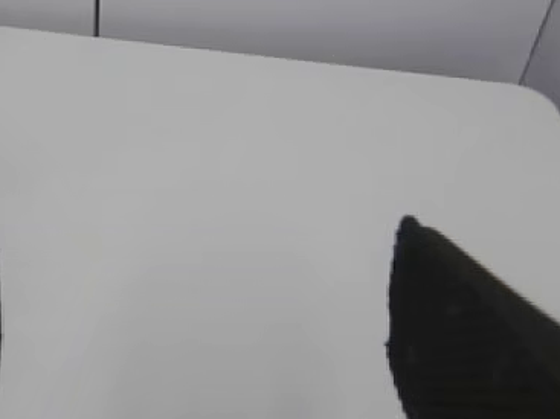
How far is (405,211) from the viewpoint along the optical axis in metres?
0.497

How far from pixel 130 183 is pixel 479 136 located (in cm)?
26.8

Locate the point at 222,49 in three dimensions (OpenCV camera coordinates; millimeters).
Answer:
(-50, -140, 643)

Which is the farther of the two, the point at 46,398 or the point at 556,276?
the point at 556,276

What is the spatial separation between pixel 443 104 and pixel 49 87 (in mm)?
306

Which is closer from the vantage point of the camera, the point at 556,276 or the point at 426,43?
the point at 556,276

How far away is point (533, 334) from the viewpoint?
0.092 meters

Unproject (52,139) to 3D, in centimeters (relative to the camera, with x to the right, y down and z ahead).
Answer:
(-15.3, -4.7, 49.2)

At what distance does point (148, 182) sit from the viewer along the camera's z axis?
478 mm

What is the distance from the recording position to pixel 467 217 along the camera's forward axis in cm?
50.4

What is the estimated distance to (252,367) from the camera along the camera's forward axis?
1.273ft

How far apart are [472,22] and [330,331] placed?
1.183 ft

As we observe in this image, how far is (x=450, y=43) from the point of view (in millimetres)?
670

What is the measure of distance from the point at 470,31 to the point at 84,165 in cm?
37.0

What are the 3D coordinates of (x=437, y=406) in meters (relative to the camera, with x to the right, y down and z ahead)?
(0.021, 0.026, 0.109)

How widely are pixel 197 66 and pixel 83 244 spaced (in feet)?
0.714

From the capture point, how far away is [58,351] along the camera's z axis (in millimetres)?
375

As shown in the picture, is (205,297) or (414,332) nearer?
(414,332)

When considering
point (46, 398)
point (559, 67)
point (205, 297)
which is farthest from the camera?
point (559, 67)

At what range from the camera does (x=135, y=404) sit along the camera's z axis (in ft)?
1.184

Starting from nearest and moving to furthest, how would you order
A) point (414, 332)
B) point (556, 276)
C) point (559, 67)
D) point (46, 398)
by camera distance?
1. point (414, 332)
2. point (46, 398)
3. point (556, 276)
4. point (559, 67)

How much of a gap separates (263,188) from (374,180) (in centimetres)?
7.9

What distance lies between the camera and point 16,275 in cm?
40.3
